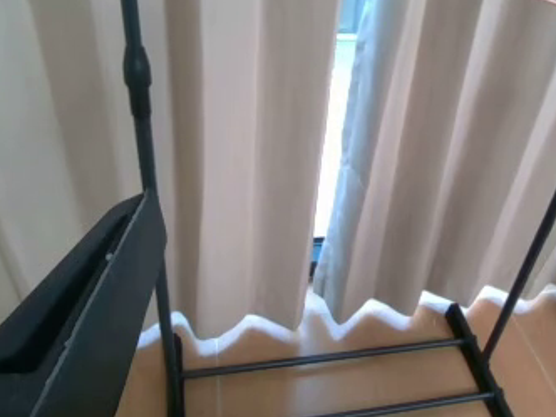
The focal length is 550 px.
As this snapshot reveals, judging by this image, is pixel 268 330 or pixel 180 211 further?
pixel 268 330

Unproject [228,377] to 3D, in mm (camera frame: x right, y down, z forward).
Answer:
(-116, 406, 1319)

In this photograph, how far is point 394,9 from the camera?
2.952 feet

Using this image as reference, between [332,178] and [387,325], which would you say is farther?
[387,325]

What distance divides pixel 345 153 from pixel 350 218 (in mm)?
154

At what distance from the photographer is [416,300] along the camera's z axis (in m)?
1.42

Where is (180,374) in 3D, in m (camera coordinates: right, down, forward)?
(-0.226, 0.388, 1.297)

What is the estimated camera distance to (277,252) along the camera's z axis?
1.26 metres

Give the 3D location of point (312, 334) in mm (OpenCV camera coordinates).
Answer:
(92, 328, 1424)

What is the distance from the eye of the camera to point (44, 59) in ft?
3.10

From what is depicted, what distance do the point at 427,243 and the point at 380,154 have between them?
0.991 feet

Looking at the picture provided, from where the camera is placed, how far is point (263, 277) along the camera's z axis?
132.5 centimetres

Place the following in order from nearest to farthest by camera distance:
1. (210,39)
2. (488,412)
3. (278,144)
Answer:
(210,39) → (278,144) → (488,412)

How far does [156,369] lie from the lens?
133.0 cm

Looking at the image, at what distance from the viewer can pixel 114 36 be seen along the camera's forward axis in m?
0.92

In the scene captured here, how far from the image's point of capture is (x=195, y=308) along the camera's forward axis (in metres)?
1.30

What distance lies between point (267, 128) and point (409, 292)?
1.986ft

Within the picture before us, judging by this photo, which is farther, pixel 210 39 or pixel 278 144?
pixel 278 144

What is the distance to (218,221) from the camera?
3.794 ft

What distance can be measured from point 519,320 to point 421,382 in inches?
15.04

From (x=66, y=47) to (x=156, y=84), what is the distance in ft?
0.49

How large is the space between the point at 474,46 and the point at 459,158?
283 mm

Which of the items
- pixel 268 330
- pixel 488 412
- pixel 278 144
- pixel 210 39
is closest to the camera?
pixel 210 39
